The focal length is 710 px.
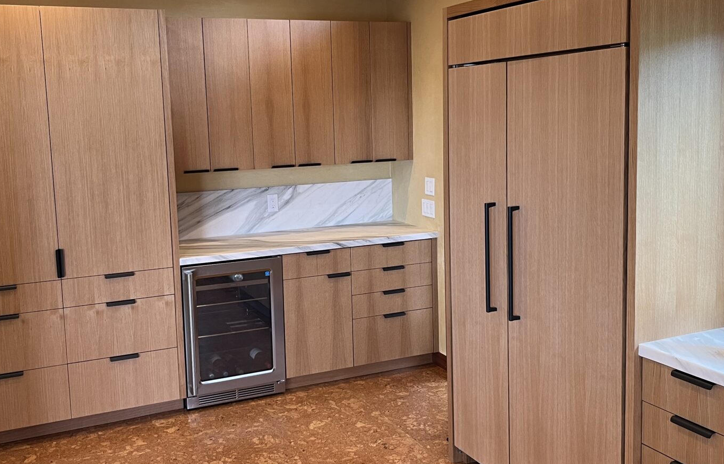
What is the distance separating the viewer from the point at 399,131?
4.65 meters

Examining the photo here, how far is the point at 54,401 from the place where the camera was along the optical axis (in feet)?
12.1

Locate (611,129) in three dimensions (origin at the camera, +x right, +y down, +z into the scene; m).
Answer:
(0.80, -0.33, 2.28)

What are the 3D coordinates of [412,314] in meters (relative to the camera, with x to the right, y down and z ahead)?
(0.31, 0.52, 4.50)

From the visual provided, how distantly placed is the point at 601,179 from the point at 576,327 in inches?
21.5

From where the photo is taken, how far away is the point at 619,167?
226 cm

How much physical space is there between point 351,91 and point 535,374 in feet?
7.76

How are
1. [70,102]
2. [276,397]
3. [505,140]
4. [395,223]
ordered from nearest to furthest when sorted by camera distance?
[505,140] < [70,102] < [276,397] < [395,223]

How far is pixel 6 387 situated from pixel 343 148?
233 centimetres

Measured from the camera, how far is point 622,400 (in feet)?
7.79

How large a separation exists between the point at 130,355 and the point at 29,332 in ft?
1.71

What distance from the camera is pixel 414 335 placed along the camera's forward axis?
14.9 feet

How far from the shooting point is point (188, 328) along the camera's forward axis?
3.91 metres

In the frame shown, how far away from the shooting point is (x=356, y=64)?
14.6ft

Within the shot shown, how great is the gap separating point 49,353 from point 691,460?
2974mm

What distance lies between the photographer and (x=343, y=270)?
13.9 ft

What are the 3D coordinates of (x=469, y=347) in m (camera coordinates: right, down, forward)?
(0.47, 0.50, 3.12)

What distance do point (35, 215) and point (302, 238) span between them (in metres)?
1.55

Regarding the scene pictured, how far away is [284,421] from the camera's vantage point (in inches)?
152

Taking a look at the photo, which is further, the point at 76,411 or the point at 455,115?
the point at 76,411

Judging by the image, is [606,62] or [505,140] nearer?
[606,62]

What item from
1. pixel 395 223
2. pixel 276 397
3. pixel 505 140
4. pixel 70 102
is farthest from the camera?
pixel 395 223

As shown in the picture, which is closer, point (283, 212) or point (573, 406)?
point (573, 406)
